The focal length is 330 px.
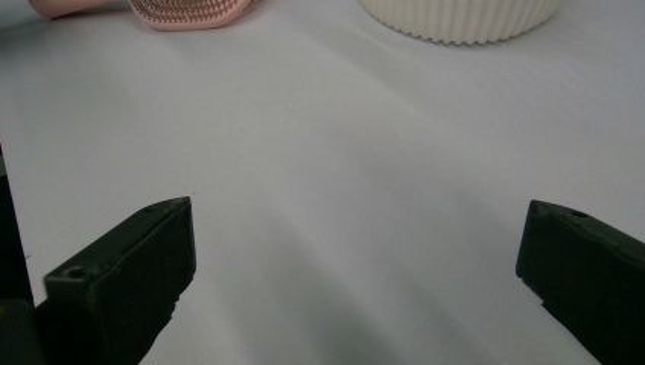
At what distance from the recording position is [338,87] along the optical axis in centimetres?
20.6

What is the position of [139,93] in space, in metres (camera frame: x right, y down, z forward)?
(-0.132, -0.064, 0.237)

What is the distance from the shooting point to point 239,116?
205mm

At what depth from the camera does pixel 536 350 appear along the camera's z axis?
0.114 metres

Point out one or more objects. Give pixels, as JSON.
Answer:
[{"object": "brush", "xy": [193, 12]}]

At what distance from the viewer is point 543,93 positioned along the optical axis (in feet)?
0.587

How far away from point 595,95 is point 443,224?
4.50 inches

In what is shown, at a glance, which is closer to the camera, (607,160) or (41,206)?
(607,160)

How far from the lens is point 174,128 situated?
0.209 metres

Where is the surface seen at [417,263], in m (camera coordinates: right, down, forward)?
(0.040, 0.034, 0.138)

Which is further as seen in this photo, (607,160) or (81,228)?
(81,228)

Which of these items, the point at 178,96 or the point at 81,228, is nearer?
the point at 81,228

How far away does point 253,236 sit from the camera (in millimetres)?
157

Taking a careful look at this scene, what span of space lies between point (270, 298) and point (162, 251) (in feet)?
0.248

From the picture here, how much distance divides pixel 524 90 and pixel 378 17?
0.113m

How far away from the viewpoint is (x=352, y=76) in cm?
21.0

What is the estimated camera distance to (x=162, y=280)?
0.072m

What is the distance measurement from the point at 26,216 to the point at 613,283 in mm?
256
